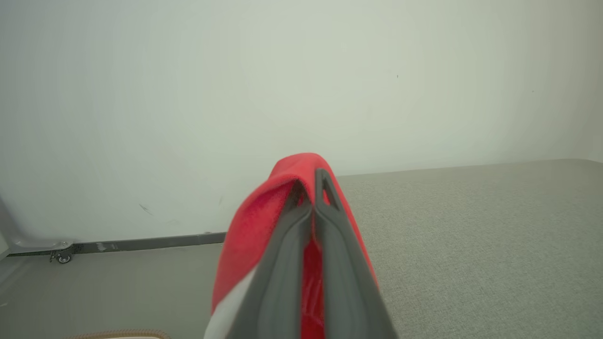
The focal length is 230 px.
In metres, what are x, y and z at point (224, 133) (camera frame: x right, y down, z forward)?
(-0.245, -0.115, 0.754)

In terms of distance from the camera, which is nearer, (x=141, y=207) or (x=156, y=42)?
(x=156, y=42)

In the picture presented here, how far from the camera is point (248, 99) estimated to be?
2.359 ft

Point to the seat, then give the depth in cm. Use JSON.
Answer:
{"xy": [470, 226], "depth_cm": 38.7}

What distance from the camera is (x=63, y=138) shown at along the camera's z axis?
0.704 m

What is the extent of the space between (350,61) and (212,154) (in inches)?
20.79

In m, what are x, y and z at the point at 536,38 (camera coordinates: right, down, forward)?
(0.759, -0.419, 0.709)

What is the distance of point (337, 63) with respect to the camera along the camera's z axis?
27.59 inches

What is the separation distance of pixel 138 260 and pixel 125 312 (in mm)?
214

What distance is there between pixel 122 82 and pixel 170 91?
0.442 ft

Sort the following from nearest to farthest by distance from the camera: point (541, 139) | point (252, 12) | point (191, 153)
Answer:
point (252, 12) → point (191, 153) → point (541, 139)

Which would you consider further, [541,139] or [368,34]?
[541,139]

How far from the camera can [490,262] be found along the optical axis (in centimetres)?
31.5

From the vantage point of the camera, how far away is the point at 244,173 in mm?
817

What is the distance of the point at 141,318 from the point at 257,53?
815 millimetres

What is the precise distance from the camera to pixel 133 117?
0.704m

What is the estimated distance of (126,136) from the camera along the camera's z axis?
2.375ft

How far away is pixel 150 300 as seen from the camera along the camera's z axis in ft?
2.245
